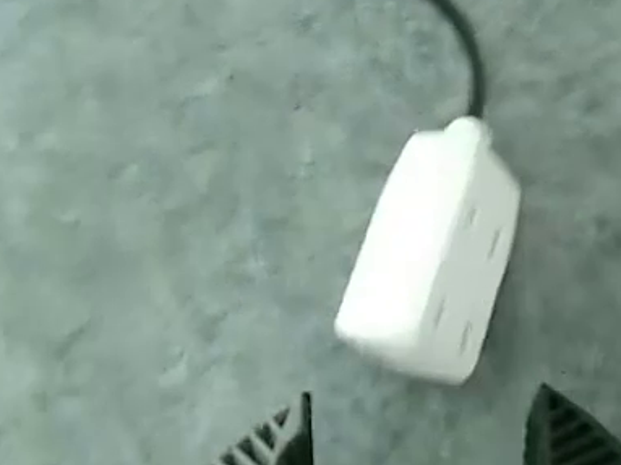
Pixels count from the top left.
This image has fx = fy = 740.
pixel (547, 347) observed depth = 16.1 cm.
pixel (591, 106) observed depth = 17.5 cm.
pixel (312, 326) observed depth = 16.9 cm.
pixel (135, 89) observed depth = 18.9 cm.
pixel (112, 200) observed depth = 18.2 cm.
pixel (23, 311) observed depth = 17.6 cm.
